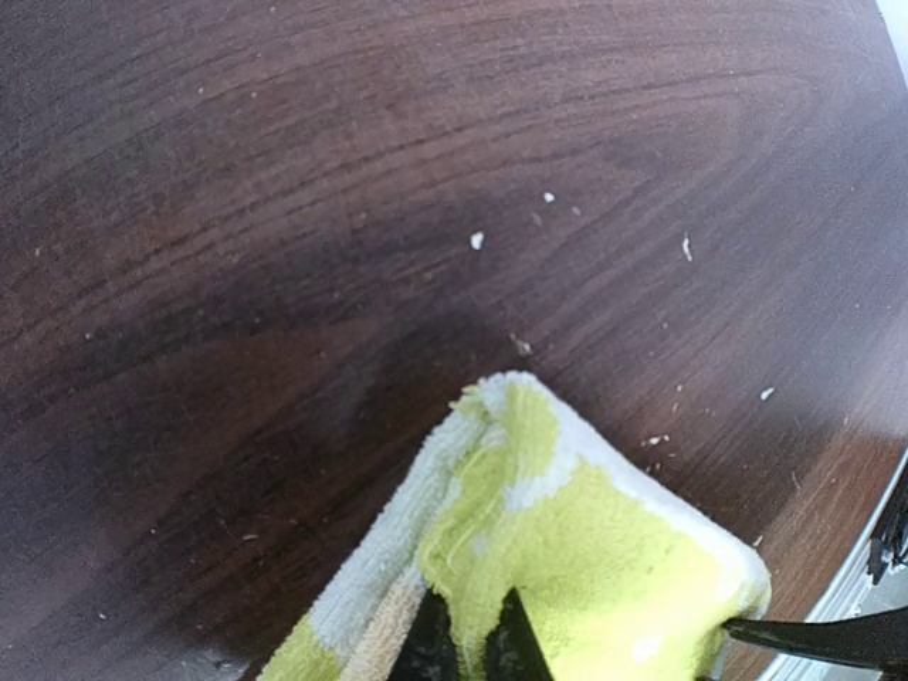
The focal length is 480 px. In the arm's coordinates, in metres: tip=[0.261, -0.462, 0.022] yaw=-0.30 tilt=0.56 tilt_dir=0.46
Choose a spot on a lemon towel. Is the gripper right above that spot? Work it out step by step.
Lemon towel: at (610, 582)
Spot straight below the gripper: (449, 577)
Offset right in the image ≈ 0.024 m
Offset up in the image ≈ 0.006 m
Image right, in the arm's axes = (cos(yaw), sin(yaw)) = (cos(-0.30), sin(-0.30)) = (0.955, -0.296)
Image up, in the arm's axes = (-sin(yaw), cos(yaw)) = (0.296, 0.955)
Move = offset right × image right + offset up × image up = 0.024 × (0.955, -0.296) + 0.006 × (0.296, 0.955) = (0.025, -0.001) m
Goal = tip + move = (0.261, -0.462) + (0.025, -0.001) = (0.286, -0.463) m
Length of the move = √(0.025² + (-0.001)²) = 0.025 m
Lined up (within 0.02 m)? 0.025 ≥ 0.02, so no
